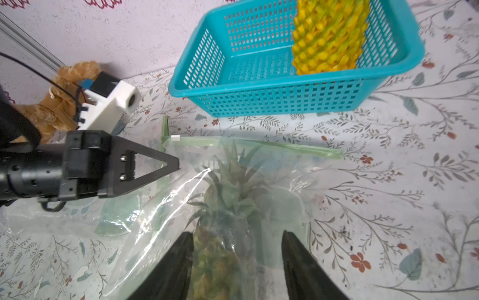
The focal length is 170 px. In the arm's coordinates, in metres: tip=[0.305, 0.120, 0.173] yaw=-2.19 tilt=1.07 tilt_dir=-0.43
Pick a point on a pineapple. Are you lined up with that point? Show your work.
Pineapple: at (330, 22)
Where the gripper would land if lowered vertically: (277, 255)
Offset right in the picture ≈ 0.120 m
Offset up in the picture ≈ 0.252 m
Picture right, in the arm's axes = (cos(yaw), sin(yaw)) = (cos(-2.19), sin(-2.19)) = (-0.580, -0.814)
Picture up, in the arm's axes = (-sin(yaw), cos(yaw)) = (0.814, -0.580)
Move = offset right · picture right + offset up · picture up = 0.120 · (-0.580, -0.814) + 0.252 · (0.814, -0.580) = (0.136, -0.244) m
Goal = tip + move = (0.305, 0.120) + (0.136, -0.244) = (0.441, -0.124) m
Length of the move = √(0.136² + (-0.244)²) = 0.279 m
Lined up (within 0.02 m)? 0.279 ≥ 0.02, so no
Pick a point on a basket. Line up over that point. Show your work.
Basket: at (235, 74)
Where the gripper would land if lowered vertically: (277, 255)
Offset right in the picture ≈ -0.059 m
Offset up in the picture ≈ 0.369 m
Picture right, in the arm's axes = (cos(yaw), sin(yaw)) = (cos(-2.19), sin(-2.19)) = (-0.580, -0.814)
Picture up, in the arm's axes = (-sin(yaw), cos(yaw)) = (0.814, -0.580)
Move = offset right · picture right + offset up · picture up = -0.059 · (-0.580, -0.814) + 0.369 · (0.814, -0.580) = (0.335, -0.166) m
Goal = tip + move = (0.305, 0.120) + (0.335, -0.166) = (0.640, -0.046) m
Length of the move = √(0.335² + (-0.166)²) = 0.374 m
Already lined up (within 0.02 m)? 0.374 ≥ 0.02, so no
